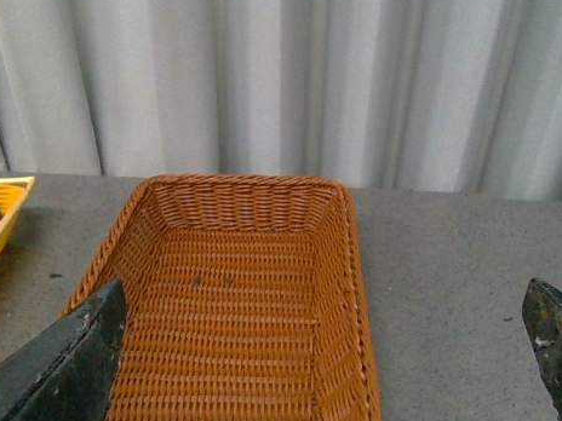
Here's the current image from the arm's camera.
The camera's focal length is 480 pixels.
Operator: What is the remaining forward travel for the fingers to reach the brown basket at (246, 363)? I need it in inches. Just the number.
Robot: 7.9
Operator: Where does the brown basket at (246, 363) sit, left or right, with respect to the gripper?
Robot: left
Operator: Looking at the wrist feed, should the fingers be moved up or down to point at the brown basket at (246, 363)?
Robot: down
